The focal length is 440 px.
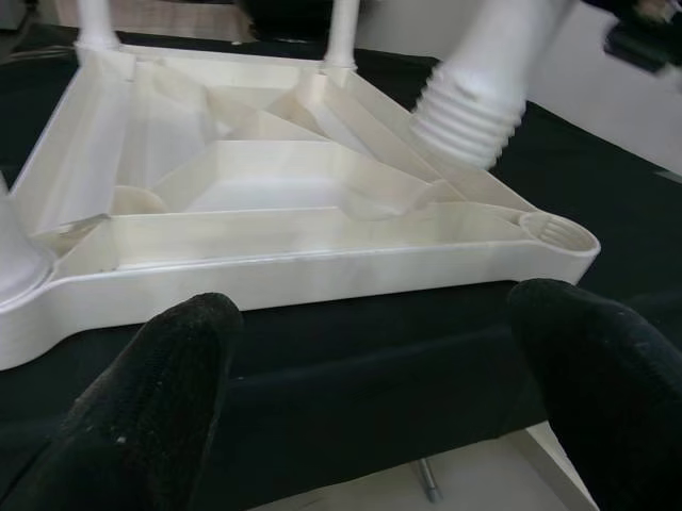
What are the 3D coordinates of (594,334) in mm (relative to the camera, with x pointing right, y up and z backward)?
(43, -14, -73)

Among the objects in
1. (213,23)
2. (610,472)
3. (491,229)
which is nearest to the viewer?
(610,472)

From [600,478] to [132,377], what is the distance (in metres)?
0.075

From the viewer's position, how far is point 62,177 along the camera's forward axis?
0.965 ft

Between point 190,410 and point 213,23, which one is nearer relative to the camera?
point 190,410

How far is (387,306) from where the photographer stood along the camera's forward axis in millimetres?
249

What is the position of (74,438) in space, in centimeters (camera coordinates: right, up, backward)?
(-3.5, -2.4, -5.6)

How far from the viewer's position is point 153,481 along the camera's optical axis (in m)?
0.060

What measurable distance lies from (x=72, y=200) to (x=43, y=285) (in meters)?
0.119

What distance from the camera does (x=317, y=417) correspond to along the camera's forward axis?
0.219m

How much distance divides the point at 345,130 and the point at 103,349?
36.2 centimetres

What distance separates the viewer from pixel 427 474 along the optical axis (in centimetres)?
89.4

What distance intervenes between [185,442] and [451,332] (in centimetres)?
19.2

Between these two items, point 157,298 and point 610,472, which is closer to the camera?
point 610,472

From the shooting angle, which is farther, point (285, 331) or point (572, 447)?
point (285, 331)

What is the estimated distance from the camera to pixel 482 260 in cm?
25.8

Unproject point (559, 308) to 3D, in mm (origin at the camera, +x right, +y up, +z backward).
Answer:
(42, -11, -84)

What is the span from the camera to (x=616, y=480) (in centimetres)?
6.6

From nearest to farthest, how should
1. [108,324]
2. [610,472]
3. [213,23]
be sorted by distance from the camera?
[610,472]
[108,324]
[213,23]

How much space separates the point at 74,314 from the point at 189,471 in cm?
15.6

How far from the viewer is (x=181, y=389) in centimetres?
6.9

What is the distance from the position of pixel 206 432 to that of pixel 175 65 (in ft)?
1.792

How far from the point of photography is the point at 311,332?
0.226m
